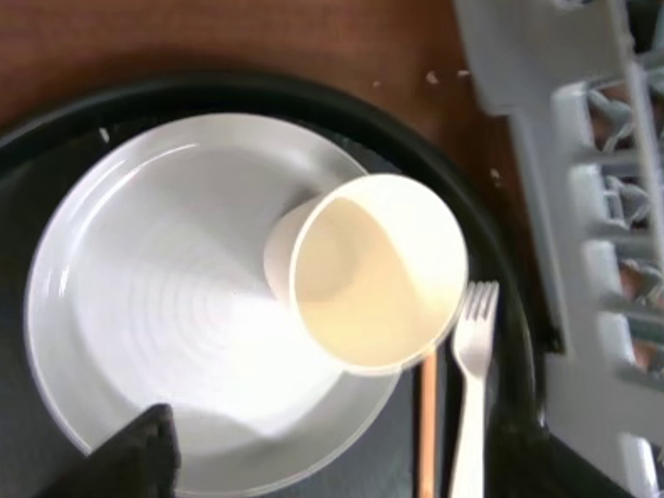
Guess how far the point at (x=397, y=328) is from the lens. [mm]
approx. 231 millimetres
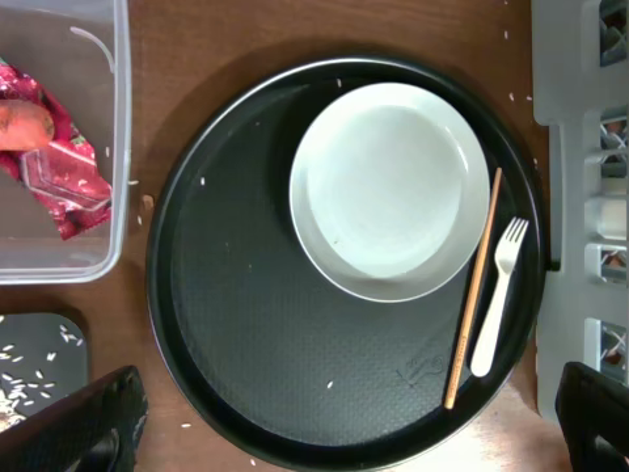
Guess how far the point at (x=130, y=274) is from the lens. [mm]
approx. 337 millimetres
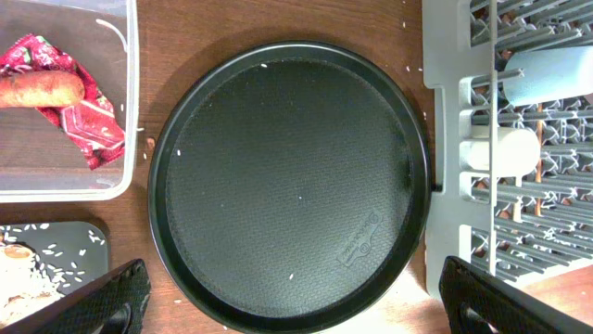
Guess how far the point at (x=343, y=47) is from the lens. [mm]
approx. 368 millimetres
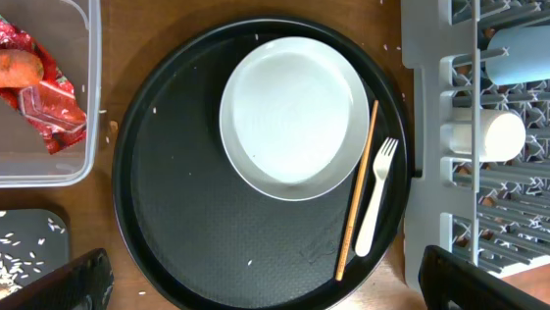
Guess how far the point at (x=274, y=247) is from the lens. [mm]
approx. 388 millimetres
